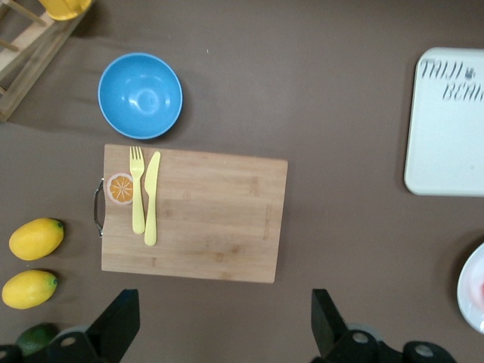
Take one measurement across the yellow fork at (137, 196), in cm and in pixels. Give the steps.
Actual size ≈ 15.6 cm
Edge pixels: (137, 147), (138, 233)
Size in the image = √((138 - 137)² + (233 - 147)²) = 86 px
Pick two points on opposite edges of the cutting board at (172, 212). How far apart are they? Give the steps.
Actual size ≈ 32.2 cm
Edge pixels: (105, 207), (281, 221)
Size in the image = √((281 - 105)² + (221 - 207)²) = 177 px
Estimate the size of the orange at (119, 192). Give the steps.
Actual size ≈ 5.6 cm
Edge pixels: (119, 172), (119, 203)
Size in the image = 203 - 172 = 31 px
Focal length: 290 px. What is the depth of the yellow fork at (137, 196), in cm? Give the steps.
Depth = focal length · actual size / size in the image = 290 · 15.6 / 86 = 52.6 cm
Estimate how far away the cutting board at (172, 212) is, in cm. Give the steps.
Depth = focal length · actual size / size in the image = 290 · 32.2 / 177 = 52.8 cm
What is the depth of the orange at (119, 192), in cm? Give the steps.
Depth = focal length · actual size / size in the image = 290 · 5.6 / 31 = 52.4 cm
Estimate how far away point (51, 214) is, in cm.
54.0
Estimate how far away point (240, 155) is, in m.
0.543
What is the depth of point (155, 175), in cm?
52.3
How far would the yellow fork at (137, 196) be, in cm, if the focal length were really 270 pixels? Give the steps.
Depth = focal length · actual size / size in the image = 270 · 15.6 / 86 = 49.0 cm
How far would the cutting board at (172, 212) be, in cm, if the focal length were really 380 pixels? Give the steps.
Depth = focal length · actual size / size in the image = 380 · 32.2 / 177 = 69.1 cm
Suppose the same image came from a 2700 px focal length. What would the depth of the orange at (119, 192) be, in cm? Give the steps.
Depth = focal length · actual size / size in the image = 2700 · 5.6 / 31 = 487.7 cm
